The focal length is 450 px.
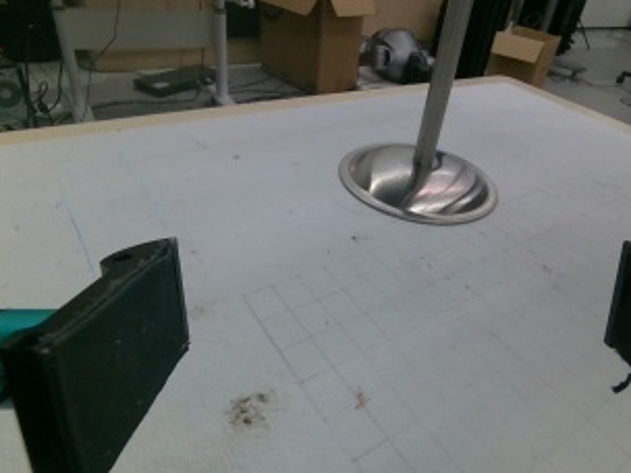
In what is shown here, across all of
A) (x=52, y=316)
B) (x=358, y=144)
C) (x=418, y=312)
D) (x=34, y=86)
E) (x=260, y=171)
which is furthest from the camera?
(x=34, y=86)

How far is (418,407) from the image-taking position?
8.97 inches

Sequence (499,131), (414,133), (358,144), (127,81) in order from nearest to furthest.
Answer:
(358,144), (414,133), (499,131), (127,81)

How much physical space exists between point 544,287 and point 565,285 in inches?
0.70

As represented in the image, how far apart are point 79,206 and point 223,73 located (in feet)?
6.083

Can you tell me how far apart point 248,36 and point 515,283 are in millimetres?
2592

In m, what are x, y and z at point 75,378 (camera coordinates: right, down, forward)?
(-0.030, 0.018, 0.059)

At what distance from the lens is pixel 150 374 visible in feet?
0.253

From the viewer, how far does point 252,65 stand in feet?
8.786

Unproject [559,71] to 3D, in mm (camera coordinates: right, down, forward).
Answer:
(1872, -1267, 3294)

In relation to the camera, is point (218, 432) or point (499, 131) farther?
point (499, 131)

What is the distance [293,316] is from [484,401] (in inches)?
4.61

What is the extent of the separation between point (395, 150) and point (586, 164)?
229mm

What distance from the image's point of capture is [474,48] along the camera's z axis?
2039mm

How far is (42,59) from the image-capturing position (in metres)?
2.337

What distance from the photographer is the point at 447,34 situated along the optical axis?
1.125 feet

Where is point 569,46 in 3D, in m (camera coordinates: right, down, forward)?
(2.164, -1.618, 3.641)

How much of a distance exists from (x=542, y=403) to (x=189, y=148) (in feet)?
1.180

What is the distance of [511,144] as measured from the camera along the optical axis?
1.691ft

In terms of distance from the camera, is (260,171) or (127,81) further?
(127,81)

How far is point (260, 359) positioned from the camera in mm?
246

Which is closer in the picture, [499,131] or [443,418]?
[443,418]

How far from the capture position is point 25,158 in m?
0.398
